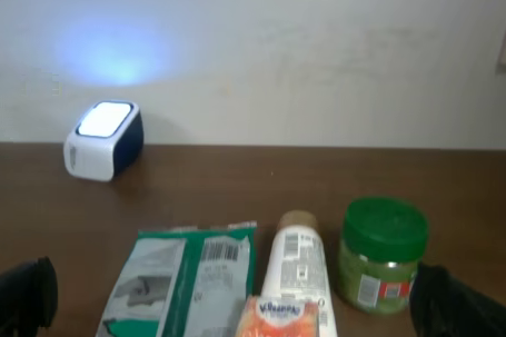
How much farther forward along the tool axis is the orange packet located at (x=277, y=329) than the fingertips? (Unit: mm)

101 mm

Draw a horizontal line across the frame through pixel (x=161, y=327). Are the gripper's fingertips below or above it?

above

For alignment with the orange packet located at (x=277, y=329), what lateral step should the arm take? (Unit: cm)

3.6 cm to the right

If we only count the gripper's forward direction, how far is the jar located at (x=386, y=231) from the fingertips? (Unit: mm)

163 mm

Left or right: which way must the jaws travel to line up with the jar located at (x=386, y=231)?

right

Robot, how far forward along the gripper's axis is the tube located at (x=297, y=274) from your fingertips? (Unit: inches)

6.5 in

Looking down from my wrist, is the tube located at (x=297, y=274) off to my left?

nope

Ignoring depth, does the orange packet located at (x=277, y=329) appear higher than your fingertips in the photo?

nope

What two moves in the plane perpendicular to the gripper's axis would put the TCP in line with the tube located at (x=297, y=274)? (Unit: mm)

62 mm to the right, 150 mm down

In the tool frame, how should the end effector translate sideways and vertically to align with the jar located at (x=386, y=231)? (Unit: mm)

128 mm to the right, 105 mm down

